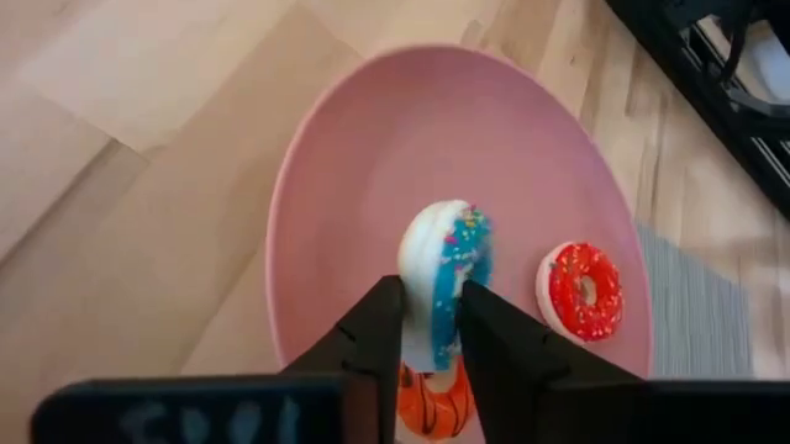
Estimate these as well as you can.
Operator: Before grasping the pink plate located at [358, 185], what lateral and vertical alignment move is needed in centimeters?
Robot: 2.6 cm left, 1.7 cm up
Operator: For the TCP to reach the white donut located at [444, 274], what translation is needed in the TCP frame in centimeters?
Robot: 0.2 cm right, 1.0 cm up, 0.7 cm back
Operator: How far does the hand have to reach forward to get level with the pink plate located at [358, 185] in centimeters?
Robot: 5.4 cm
Operator: Question for the scene: gripper goes 17 cm ahead in its facing direction — is the red donut located at [582, 291] still beyond it? Answer yes or no.
Robot: No
